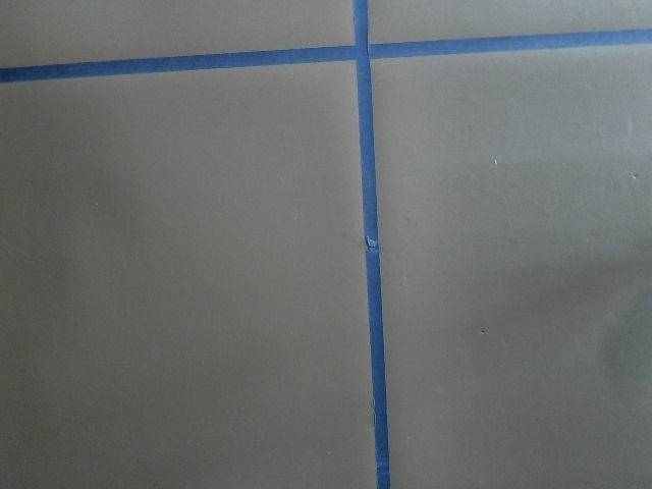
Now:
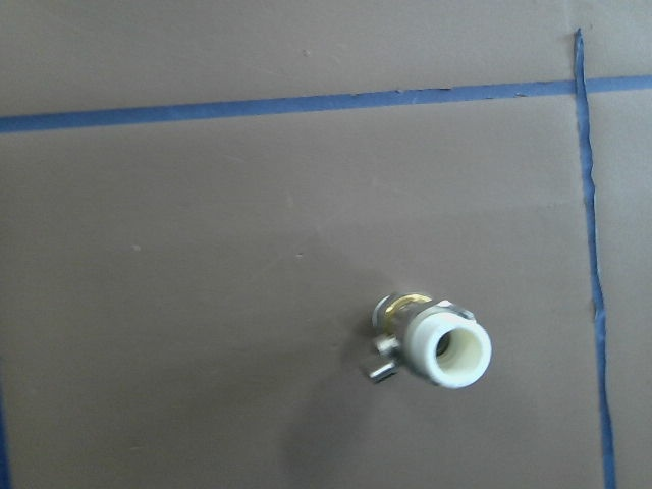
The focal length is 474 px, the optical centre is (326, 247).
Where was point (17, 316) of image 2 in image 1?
[396, 214]
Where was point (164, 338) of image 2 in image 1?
[511, 242]
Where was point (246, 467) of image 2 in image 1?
[569, 359]
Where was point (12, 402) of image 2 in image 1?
[387, 286]
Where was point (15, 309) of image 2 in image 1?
[395, 208]
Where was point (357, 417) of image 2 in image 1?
out of view
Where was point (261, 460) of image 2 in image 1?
[583, 355]
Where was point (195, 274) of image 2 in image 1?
[541, 188]
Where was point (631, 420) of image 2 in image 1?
out of view
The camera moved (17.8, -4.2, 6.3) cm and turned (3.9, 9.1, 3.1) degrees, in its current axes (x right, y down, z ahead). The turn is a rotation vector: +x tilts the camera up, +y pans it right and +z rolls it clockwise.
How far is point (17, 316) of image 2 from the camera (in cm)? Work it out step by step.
Same point in image 1: (396, 214)
Lens distortion: small
With the camera's turn undone = (396, 214) rotated by (-3.9, -9.1, -3.1) degrees = (319, 245)
Disparity in x = 319 - 17 = 302 px
Pixels from centre = 319 - 326 = -7 px
Depth = (focal length × move right - pixels from centre × move ahead) / disparity = (474 × 17.8 - (-7) × 6.3) / 302 = (8437.2 - (-44.1)) / 302 = 8481.3 / 302 = 28.1 cm
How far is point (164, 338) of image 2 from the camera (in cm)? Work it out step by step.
Same point in image 1: (511, 242)
Lens distortion: small
With the camera's turn undone = (511, 242) rotated by (-3.9, -9.1, -3.1) degrees = (429, 266)
Disparity in x = 429 - 164 = 265 px
Pixels from centre = 429 - 326 = 103 px
Depth = (focal length × move right - pixels from centre × move ahead) / disparity = (474 × 17.8 - 103 × 6.3) / 265 = (8437.2 - 648.9) / 265 = 7788.3 / 265 = 29.4 cm
